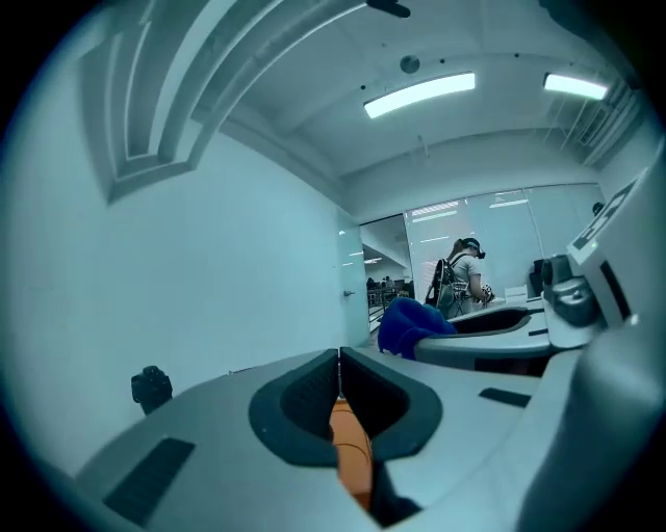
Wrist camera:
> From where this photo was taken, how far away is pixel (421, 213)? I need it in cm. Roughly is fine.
Approximately 249 centimeters.
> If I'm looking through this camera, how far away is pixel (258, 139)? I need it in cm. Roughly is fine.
Approximately 144 centimeters.
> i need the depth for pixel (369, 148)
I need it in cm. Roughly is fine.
Approximately 228 centimeters.
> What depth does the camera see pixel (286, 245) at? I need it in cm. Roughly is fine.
Approximately 153 centimeters.
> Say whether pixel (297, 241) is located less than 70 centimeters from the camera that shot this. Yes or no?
No.
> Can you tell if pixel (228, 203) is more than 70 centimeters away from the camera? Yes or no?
Yes.
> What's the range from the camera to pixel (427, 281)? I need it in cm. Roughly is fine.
Approximately 239 centimeters.
